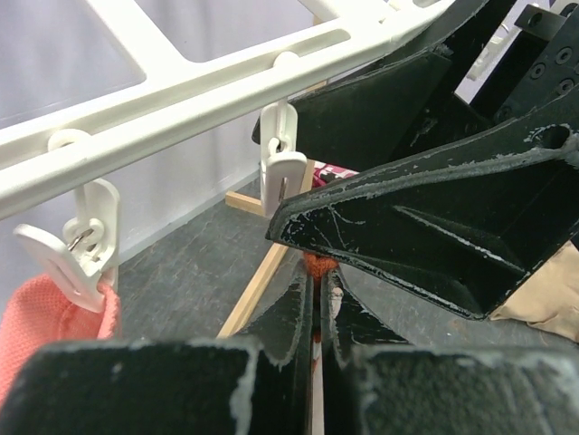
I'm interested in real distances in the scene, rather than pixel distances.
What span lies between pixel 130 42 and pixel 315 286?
0.092 meters

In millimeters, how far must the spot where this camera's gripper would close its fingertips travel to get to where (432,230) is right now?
47

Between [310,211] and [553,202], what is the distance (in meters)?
0.075

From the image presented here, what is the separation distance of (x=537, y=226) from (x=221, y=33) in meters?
0.571

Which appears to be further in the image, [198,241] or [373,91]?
[198,241]

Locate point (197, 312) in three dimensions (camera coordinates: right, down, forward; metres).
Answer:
(-0.122, 0.127, 0.537)

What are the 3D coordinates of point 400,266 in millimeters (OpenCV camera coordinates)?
(37, 17, 128)

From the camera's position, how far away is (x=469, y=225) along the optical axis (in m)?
0.122

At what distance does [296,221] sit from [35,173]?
6.4 cm

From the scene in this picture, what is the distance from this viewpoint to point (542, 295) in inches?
21.24

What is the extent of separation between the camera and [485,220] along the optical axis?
4.78 inches

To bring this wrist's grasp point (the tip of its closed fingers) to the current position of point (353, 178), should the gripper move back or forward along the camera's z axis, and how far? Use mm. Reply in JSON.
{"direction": "back", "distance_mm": 36}

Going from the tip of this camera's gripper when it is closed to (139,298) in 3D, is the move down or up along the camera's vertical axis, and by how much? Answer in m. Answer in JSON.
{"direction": "down", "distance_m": 0.091}

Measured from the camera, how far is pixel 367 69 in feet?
0.525

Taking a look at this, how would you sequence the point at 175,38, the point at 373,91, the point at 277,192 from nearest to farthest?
the point at 277,192, the point at 373,91, the point at 175,38

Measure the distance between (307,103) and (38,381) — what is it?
0.465ft

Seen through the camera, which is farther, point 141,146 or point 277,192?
point 277,192

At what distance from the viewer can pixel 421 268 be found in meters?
0.131

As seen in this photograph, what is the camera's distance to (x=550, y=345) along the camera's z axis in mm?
524

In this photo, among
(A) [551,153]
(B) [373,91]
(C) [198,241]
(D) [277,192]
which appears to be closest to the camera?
(A) [551,153]

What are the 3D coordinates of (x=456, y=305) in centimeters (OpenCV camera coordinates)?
(5.7, 3.0, 12.8)

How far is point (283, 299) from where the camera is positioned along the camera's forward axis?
104 mm

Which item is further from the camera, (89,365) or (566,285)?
(566,285)

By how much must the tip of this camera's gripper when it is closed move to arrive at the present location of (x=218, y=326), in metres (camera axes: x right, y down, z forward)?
(-0.103, 0.124, 0.373)

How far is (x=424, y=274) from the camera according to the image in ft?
0.429

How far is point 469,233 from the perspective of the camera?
0.401 feet
